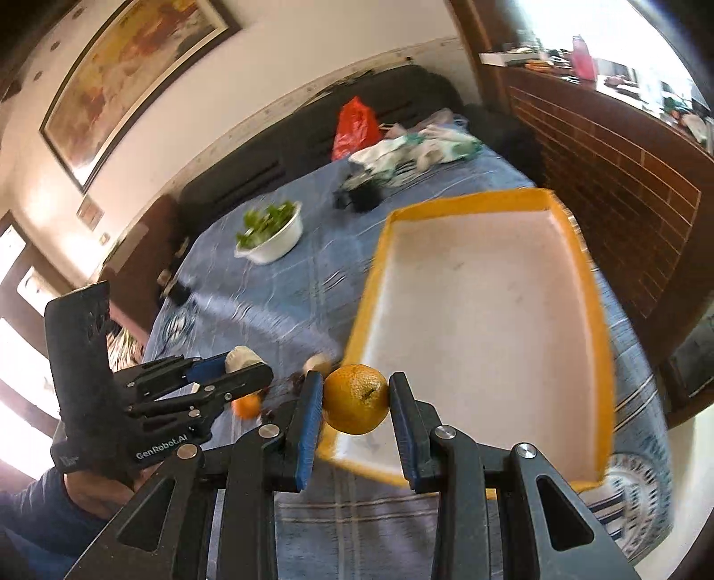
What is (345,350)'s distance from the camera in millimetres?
302

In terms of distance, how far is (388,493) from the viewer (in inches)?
7.92

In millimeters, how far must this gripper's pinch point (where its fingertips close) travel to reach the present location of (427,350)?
154

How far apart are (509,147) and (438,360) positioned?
3.583ft

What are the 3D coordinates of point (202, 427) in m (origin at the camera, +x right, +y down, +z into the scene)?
(-0.083, 0.066, 0.125)

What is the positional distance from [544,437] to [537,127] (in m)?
1.18

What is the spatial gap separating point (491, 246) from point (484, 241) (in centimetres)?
1.3

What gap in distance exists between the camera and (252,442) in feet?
0.24

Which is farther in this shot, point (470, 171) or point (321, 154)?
point (321, 154)

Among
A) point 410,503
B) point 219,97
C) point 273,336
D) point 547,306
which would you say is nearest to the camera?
point 410,503

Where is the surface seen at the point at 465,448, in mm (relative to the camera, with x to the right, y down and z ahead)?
(33, 41, 67)

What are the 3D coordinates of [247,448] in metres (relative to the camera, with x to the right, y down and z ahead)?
(-0.031, 0.041, 0.069)

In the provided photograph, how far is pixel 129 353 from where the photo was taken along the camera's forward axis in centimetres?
150.8

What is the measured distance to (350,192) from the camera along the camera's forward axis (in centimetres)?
44.3

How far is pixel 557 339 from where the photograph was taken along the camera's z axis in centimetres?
20.1

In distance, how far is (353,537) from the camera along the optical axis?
7.17 inches

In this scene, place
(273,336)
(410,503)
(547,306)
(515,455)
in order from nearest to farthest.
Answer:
(515,455) → (410,503) → (547,306) → (273,336)

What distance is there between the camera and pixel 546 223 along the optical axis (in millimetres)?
269

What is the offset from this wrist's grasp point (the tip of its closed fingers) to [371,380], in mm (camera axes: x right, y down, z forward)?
(7, -5, -12)

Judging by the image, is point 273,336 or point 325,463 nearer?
point 325,463

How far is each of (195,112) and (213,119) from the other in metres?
0.16

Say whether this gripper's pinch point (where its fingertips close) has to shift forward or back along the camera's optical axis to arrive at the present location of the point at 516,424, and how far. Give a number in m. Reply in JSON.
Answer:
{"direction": "forward", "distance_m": 0.053}

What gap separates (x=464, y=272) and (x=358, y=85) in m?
1.46

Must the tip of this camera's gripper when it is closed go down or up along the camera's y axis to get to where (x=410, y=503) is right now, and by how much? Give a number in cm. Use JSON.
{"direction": "down", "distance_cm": 12.9}

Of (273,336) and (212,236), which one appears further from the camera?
(212,236)

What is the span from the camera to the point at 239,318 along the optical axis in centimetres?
44.2

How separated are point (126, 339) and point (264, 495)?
239.8 centimetres
